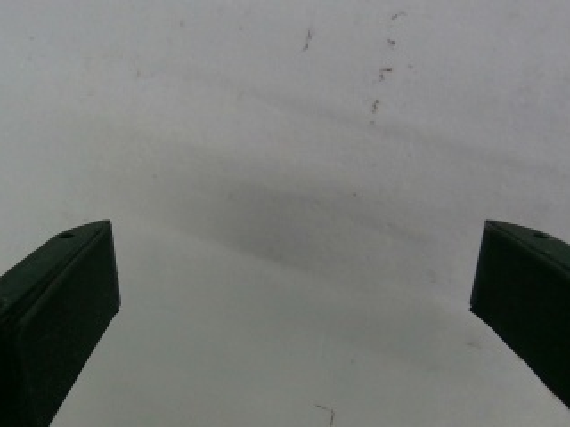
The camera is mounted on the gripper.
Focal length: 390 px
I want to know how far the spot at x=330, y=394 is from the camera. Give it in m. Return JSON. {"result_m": 0.139}
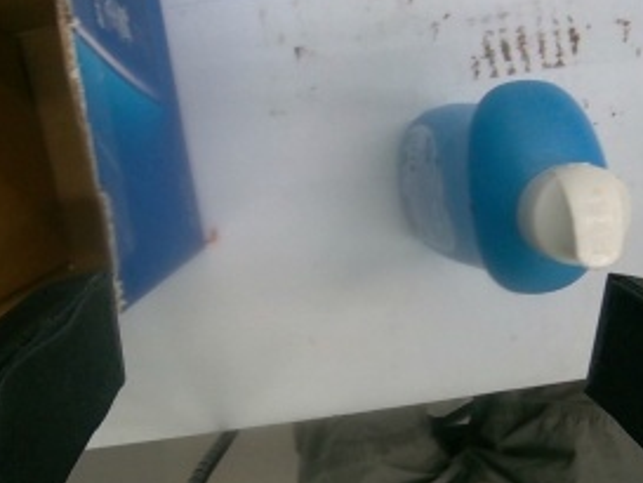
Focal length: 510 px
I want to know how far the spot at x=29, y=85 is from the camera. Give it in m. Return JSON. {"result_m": 0.326}
